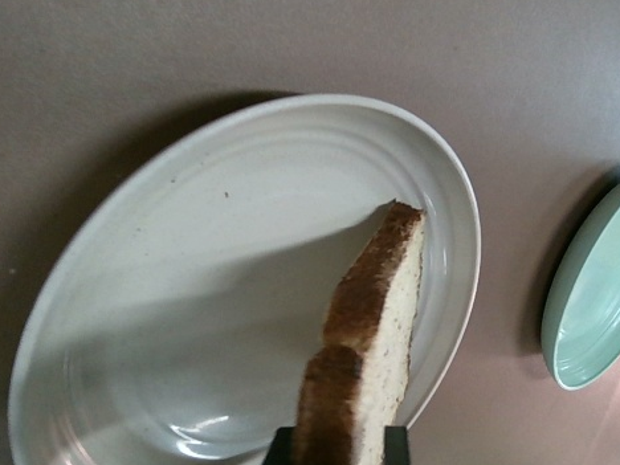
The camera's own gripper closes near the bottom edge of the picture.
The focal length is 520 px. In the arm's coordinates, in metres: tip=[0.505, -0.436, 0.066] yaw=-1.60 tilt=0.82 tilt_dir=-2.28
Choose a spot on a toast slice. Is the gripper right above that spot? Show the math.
Toast slice: at (355, 379)
Going straight down, the gripper lands at: (251, 357)
Offset right in the picture ≈ -0.003 m
Offset up in the picture ≈ 0.047 m (measured in the arm's xy plane; from this camera angle, the point appears below the landing spot)
Picture right, in the arm's axes = (cos(yaw), sin(yaw)) = (cos(-1.60), sin(-1.60)) = (-0.029, -1.000)
Picture up, in the arm's axes = (-sin(yaw), cos(yaw)) = (1.000, -0.029)
Move = offset right × picture right + offset up × picture up = -0.003 × (-0.029, -1.000) + 0.047 × (1.000, -0.029) = (0.047, 0.002) m
Goal = tip + move = (0.505, -0.436) + (0.047, 0.002) = (0.552, -0.434) m
Length of the move = √(0.047² + 0.002²) = 0.047 m
Lined up (within 0.02 m)? 0.047 ≥ 0.02, so no
